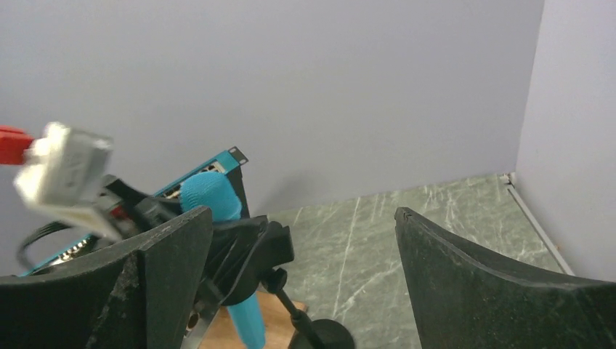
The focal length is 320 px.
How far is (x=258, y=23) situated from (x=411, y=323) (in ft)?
1.918

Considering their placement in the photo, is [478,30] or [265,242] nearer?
[265,242]

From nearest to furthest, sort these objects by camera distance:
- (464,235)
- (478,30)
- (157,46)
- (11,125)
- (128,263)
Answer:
(128,263), (478,30), (157,46), (464,235), (11,125)

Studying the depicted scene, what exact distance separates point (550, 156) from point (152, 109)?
0.792 metres

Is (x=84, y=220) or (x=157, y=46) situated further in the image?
(x=157, y=46)

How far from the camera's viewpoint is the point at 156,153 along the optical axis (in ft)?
2.420

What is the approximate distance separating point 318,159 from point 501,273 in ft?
2.186

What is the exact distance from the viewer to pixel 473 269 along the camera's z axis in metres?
0.076

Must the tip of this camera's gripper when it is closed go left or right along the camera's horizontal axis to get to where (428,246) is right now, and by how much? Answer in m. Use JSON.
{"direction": "right", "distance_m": 0.044}

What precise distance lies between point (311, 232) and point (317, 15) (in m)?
0.460

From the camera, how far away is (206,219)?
0.143 metres

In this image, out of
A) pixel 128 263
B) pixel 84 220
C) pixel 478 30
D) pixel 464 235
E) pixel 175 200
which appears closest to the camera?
pixel 128 263

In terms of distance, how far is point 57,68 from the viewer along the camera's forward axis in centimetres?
62.0

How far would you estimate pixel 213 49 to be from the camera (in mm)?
587

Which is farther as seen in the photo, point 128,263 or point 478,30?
point 478,30

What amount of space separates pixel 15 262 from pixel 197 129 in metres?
0.560

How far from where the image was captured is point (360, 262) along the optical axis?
0.650m

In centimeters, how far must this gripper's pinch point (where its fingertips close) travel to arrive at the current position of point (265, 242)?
15.4

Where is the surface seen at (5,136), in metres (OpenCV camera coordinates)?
(-0.172, -0.020, 0.174)

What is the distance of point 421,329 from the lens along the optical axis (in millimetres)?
111

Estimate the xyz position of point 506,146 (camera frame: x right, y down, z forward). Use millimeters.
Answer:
(427, -59, 692)

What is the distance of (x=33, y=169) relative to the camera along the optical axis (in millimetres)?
167

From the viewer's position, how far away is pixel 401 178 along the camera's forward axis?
758 mm

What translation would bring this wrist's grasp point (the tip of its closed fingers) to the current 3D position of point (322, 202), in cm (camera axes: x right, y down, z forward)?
(2.7, 5.7, 66.5)

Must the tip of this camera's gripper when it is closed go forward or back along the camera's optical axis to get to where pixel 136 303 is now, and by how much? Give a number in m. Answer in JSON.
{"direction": "back", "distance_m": 0.062}

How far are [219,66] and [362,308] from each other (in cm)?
53.0

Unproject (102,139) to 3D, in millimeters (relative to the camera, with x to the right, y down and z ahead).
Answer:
(-123, -20, 182)
